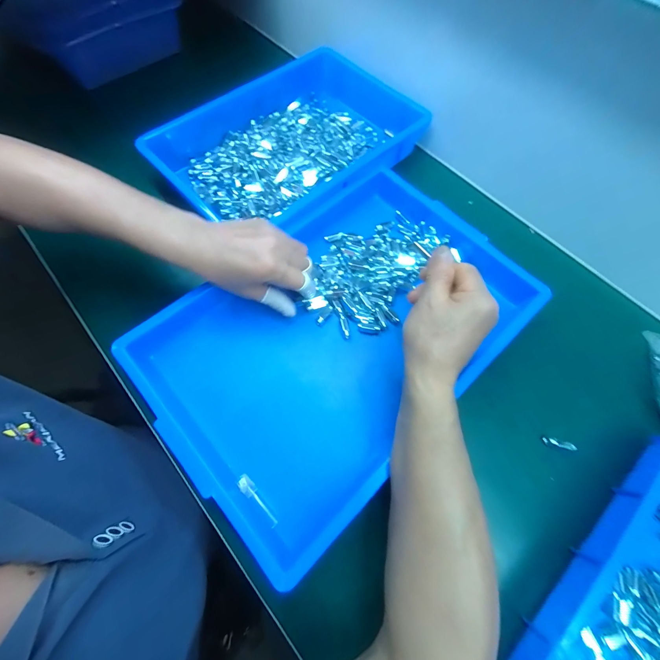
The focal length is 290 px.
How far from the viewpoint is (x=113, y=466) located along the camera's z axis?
10.72 inches

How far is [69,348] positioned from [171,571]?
15.87 inches

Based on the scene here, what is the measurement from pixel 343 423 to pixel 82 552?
0.224m

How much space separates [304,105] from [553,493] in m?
0.664

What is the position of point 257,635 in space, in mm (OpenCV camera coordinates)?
(-108, 454, 428)

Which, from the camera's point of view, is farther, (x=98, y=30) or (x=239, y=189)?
(x=98, y=30)

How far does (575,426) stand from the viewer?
13.07 inches

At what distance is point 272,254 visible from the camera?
0.956 ft

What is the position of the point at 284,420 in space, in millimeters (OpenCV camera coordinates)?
(-52, 104, 332)

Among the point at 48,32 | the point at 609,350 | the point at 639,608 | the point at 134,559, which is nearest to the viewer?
the point at 134,559

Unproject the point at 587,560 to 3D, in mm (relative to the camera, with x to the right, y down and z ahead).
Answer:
(239, 214, 268)

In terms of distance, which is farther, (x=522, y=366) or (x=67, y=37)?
(x=67, y=37)

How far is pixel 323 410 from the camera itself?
33.2 cm

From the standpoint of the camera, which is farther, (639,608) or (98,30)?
(98,30)

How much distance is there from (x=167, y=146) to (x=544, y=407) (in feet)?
2.062

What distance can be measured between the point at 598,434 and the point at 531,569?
16.3 centimetres

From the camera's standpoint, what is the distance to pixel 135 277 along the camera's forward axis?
37.0 centimetres

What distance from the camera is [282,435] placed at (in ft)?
1.063

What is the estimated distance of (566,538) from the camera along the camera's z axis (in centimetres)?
29.3

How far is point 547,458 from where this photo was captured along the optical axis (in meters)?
0.320

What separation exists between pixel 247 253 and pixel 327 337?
0.140 metres

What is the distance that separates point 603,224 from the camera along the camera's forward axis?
0.451 m

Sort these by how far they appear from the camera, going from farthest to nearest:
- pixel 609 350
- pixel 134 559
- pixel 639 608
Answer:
pixel 609 350, pixel 639 608, pixel 134 559
